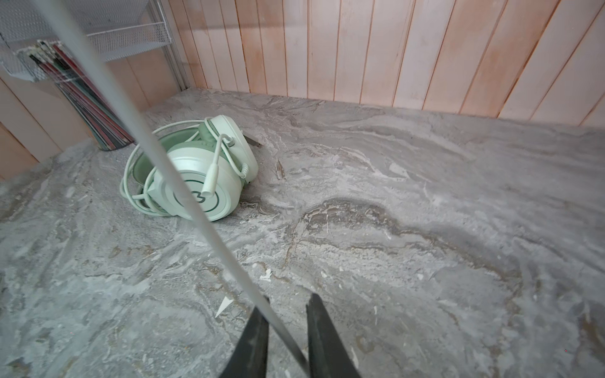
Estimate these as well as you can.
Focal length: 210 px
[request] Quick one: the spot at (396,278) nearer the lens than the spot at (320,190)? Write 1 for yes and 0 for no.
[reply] 1
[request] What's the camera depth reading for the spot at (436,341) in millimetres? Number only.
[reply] 174
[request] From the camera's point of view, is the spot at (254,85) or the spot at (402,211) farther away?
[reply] spot at (254,85)
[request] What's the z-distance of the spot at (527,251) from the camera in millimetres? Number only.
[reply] 219
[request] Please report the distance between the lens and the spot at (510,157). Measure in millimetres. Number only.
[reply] 321
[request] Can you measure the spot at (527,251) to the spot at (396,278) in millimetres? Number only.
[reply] 142
